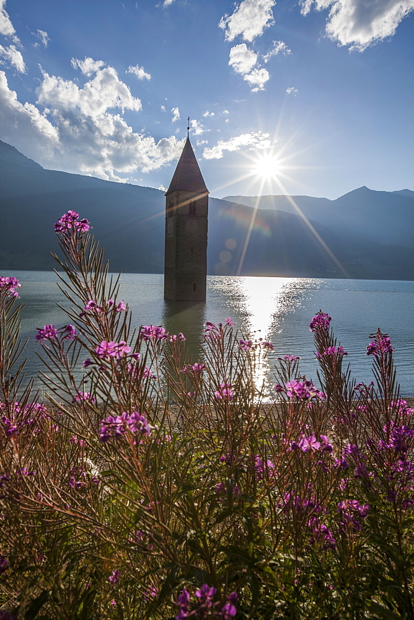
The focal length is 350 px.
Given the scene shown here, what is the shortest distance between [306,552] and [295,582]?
0.27 meters

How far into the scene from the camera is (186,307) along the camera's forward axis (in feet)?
124

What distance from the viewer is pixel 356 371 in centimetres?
1382

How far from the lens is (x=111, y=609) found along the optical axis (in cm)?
171

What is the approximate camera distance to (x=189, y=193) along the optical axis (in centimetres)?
4094

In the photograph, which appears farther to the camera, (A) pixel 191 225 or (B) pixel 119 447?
(A) pixel 191 225

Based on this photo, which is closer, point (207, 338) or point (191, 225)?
point (207, 338)

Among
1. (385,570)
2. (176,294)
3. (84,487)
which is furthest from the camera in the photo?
(176,294)

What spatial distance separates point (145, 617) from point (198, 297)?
4208cm

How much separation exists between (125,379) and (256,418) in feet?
3.18

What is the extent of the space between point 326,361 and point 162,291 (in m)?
61.8

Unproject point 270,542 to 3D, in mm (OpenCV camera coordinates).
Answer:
(312, 1141, 1731)

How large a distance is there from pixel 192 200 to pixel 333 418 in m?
40.9

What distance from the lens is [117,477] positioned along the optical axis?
1.71m

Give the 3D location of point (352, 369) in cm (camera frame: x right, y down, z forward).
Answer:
(577, 234, 1395)

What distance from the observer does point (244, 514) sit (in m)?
1.68

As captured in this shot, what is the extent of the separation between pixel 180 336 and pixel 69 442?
1.27m

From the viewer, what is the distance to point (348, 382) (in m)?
2.63

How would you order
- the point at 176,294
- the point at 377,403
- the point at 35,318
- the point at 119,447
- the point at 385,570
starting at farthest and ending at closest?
the point at 176,294
the point at 35,318
the point at 377,403
the point at 385,570
the point at 119,447

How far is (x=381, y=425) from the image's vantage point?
2.22 m

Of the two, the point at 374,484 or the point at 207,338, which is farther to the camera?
the point at 207,338

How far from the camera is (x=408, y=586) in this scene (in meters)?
1.67

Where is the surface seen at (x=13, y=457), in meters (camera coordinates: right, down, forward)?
(-0.94, 0.71, 1.71)
